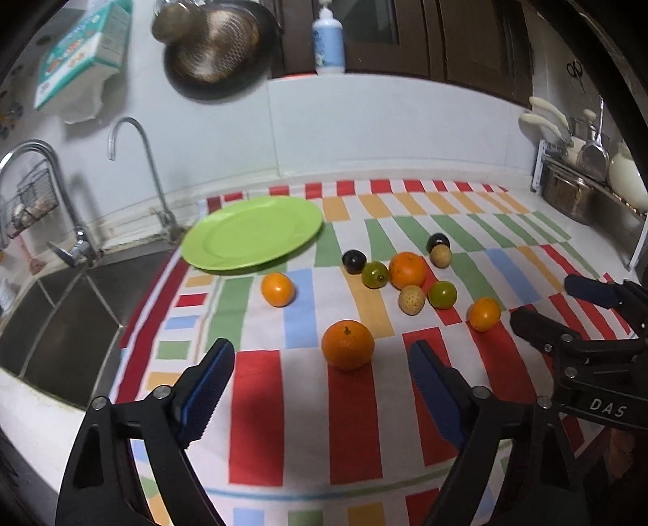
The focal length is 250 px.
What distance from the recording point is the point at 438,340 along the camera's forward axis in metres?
0.198

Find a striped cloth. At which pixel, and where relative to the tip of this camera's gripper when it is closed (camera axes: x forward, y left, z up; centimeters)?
(259, 405), offset (3.6, 4.6, -6.4)

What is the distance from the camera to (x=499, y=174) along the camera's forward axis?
0.489 metres

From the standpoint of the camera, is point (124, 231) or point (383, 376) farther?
point (124, 231)

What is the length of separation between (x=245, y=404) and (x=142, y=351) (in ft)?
0.456

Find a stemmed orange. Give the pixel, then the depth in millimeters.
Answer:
(347, 344), 172 millimeters

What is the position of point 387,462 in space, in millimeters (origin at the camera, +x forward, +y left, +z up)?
(124, -44, -123)

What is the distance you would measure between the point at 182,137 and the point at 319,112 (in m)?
0.283

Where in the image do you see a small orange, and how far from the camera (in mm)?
(278, 289), 235 mm

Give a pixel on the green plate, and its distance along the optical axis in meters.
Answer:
(251, 233), 0.369 meters

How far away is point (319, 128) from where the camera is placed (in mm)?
427

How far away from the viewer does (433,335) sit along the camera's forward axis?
0.666ft

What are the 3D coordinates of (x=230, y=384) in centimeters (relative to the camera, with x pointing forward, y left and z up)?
(18.0, 7.5, -9.0)

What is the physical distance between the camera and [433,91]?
1.245ft

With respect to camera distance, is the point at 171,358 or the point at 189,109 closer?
the point at 171,358

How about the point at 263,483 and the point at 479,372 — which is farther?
the point at 479,372

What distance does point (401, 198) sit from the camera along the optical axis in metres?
0.447

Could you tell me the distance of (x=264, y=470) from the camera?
125mm

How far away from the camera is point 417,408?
6.01 inches

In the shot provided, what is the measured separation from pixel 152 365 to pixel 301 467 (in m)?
0.171

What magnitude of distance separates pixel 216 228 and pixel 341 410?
1.126ft

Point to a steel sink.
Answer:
[61, 324]
